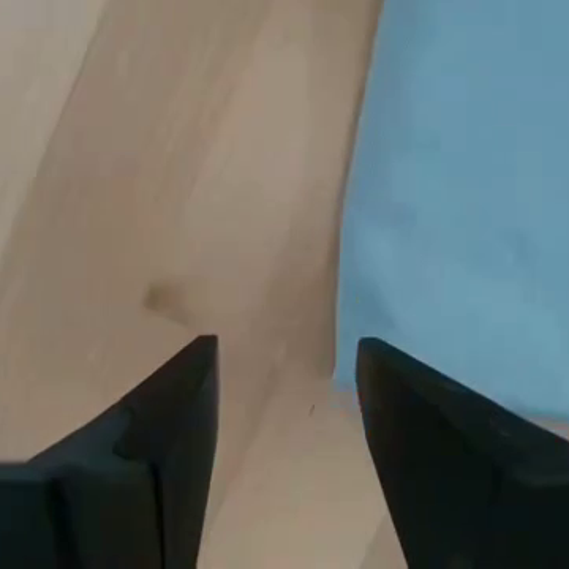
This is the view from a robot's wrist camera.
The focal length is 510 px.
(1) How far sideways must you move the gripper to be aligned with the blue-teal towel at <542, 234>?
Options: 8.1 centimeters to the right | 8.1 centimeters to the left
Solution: 8.1 centimeters to the right
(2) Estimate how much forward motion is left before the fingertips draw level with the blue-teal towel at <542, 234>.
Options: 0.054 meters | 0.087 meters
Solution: 0.054 meters
